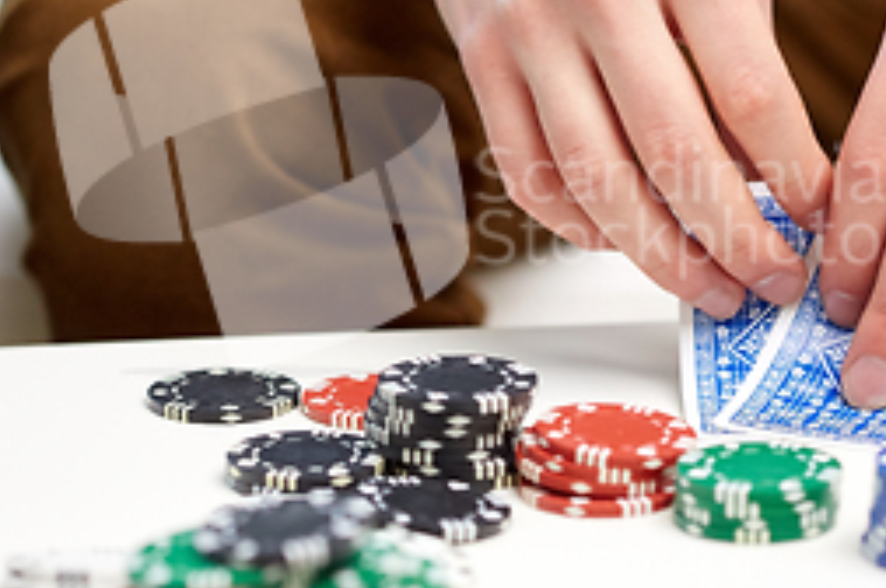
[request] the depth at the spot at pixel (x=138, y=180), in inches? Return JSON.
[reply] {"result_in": 32.2}
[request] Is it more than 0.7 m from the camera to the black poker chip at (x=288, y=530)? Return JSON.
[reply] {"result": false}
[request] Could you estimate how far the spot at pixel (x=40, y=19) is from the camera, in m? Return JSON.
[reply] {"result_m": 0.831}
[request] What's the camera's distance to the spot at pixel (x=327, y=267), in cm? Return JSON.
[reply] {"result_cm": 82.8}
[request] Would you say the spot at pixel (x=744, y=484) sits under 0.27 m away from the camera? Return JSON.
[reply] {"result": false}
